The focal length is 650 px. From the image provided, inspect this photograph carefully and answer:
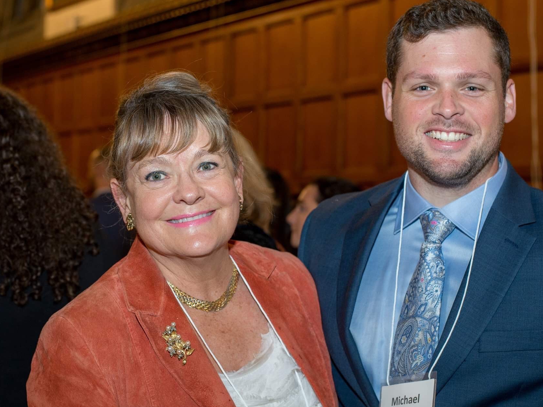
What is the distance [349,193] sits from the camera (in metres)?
2.56

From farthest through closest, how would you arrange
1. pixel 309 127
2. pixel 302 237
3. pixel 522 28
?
pixel 309 127
pixel 522 28
pixel 302 237

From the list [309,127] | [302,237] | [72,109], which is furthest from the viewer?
[72,109]

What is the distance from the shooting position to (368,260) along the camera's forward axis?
7.07ft

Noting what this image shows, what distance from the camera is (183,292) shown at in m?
1.94

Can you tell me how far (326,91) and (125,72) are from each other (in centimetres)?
287

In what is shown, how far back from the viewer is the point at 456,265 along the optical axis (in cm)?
194

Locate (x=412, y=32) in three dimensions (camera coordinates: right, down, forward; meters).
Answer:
(0.44, -0.54, 2.03)

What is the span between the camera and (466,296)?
1826 mm

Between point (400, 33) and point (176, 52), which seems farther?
point (176, 52)

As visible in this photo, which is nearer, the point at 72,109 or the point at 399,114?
the point at 399,114

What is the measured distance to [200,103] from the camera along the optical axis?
1.89 meters

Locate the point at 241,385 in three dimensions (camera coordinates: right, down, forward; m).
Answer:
(-0.09, 0.53, 1.87)

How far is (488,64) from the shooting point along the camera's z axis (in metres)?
1.95

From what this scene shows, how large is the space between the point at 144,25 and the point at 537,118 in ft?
14.1

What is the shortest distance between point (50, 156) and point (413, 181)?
1.29 metres

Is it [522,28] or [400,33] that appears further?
[522,28]

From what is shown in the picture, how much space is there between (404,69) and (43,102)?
750cm

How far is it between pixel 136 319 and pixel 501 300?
1005 mm

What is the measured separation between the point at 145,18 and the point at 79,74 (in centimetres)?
164

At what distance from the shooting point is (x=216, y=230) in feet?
6.15

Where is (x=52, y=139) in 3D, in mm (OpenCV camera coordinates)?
(-824, -240, 2433)

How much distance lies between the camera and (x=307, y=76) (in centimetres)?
579
